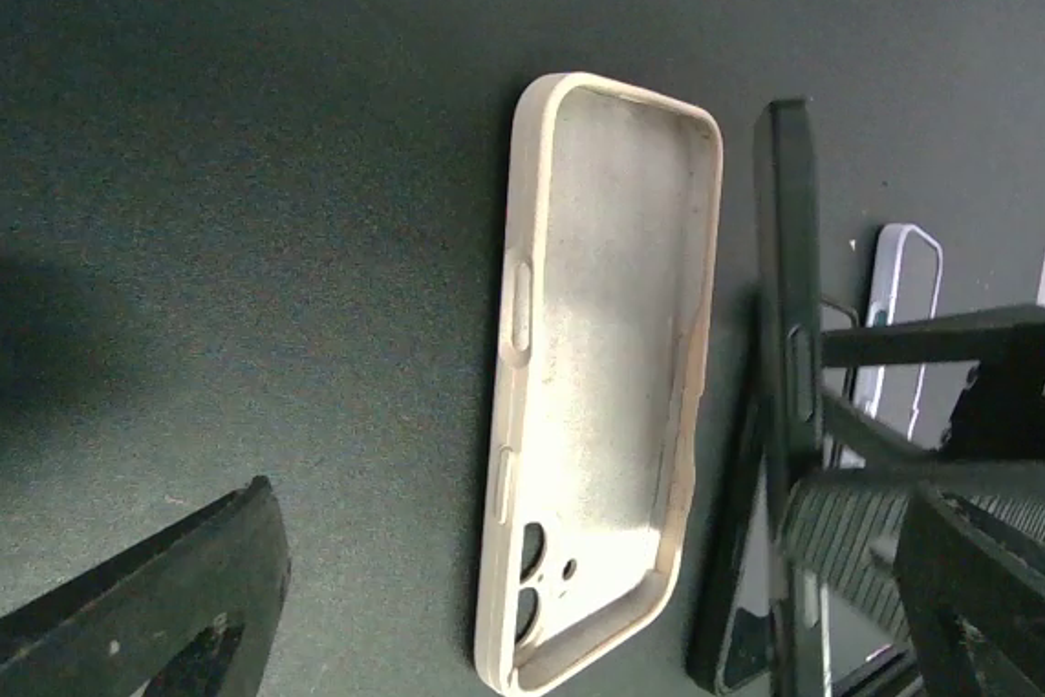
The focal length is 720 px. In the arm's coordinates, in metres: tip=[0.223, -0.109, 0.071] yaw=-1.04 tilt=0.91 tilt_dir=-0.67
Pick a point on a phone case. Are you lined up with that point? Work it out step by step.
Phone case: pixel (615, 165)
Going straight down, the gripper lands at: (336, 422)
Offset right in the picture: about 0.078 m
Offset up in the picture: about 0.049 m
Picture right, in the arm's axes = (cos(yaw), sin(yaw)) = (cos(-1.04), sin(-1.04)) = (0.506, -0.862)
Picture up, in the arm's axes = (-sin(yaw), cos(yaw)) = (0.862, 0.506)
Move = offset right * picture right + offset up * picture up = 0.078 * (0.506, -0.862) + 0.049 * (0.862, 0.506) = (0.082, -0.042) m
Goal = tip + move = (0.223, -0.109) + (0.082, -0.042) = (0.305, -0.151) m
Length of the move = sqrt(0.082^2 + (-0.042)^2) = 0.092 m
Lined up (within 0.02 m)? 0.092 >= 0.02, so no
